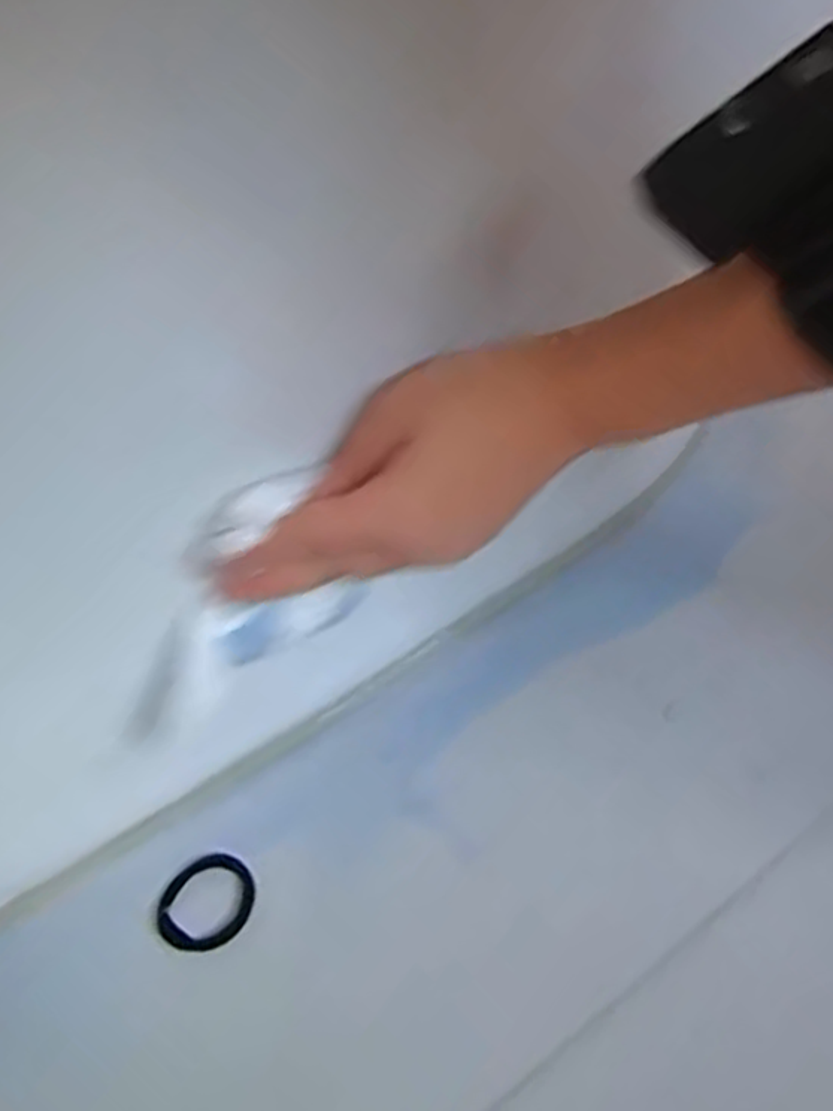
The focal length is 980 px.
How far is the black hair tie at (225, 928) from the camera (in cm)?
42.2
